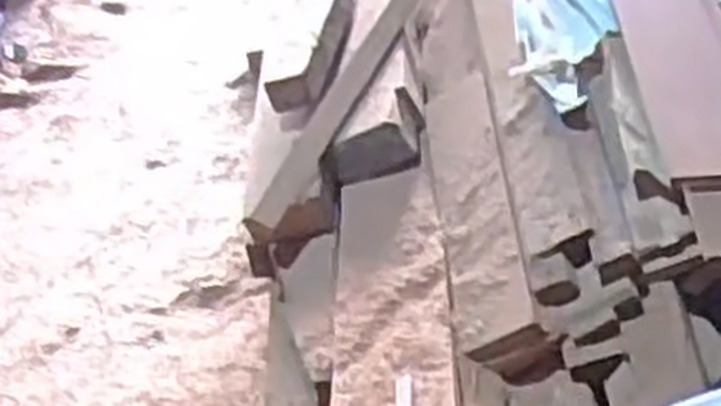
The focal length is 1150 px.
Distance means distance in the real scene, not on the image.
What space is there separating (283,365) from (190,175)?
0.827m

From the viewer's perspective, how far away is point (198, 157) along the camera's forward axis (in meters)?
2.321

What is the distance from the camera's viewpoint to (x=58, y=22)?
284.6cm

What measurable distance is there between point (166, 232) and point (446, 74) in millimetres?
686

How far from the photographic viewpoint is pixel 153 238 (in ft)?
7.086

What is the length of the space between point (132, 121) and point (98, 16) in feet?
1.564

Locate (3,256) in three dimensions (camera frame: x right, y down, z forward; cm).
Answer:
(-65.7, 10.0, 218.6)

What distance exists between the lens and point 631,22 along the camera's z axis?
1.596m

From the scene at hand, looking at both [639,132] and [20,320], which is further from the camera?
[20,320]

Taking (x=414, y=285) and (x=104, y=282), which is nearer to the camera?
(x=414, y=285)

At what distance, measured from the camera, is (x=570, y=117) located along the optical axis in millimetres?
1537

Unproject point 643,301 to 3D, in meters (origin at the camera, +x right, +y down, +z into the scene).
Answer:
(0.353, 0.122, 1.415)

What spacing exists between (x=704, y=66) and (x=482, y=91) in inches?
13.11

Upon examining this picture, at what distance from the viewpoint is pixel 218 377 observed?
1.822m

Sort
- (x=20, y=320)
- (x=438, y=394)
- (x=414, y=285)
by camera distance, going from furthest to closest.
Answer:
(x=20, y=320)
(x=414, y=285)
(x=438, y=394)

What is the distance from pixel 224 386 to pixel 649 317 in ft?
2.317

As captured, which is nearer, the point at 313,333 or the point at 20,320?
the point at 313,333

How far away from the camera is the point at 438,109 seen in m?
1.722

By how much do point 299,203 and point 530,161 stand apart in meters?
0.326

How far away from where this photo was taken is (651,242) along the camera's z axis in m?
1.401

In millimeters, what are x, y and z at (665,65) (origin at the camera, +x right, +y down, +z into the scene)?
(411, -186, 1538)

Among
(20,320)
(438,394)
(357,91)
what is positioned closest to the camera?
(438,394)

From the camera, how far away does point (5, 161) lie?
2428 millimetres
